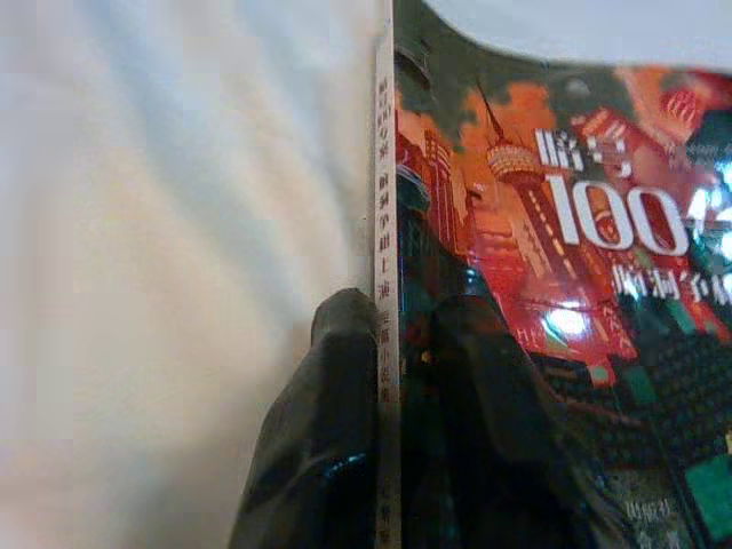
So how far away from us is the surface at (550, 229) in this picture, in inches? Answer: about 4.9 in
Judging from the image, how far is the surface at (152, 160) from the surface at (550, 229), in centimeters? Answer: about 10.8 cm
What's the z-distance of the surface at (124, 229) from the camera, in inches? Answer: about 4.3 in
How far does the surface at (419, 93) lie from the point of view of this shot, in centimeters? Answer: about 13.4 cm
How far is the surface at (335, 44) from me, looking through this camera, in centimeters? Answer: about 15.1 cm
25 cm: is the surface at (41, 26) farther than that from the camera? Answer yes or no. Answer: no
